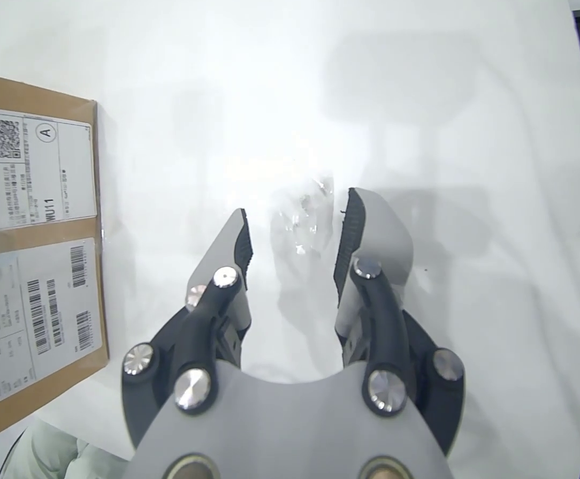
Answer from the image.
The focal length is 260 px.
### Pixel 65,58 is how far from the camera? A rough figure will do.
approximately 0.20 meters

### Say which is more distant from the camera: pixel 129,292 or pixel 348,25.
pixel 129,292

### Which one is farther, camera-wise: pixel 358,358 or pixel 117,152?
pixel 117,152

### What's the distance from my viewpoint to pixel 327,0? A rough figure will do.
approximately 0.12 meters

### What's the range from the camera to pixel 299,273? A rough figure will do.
approximately 0.15 meters

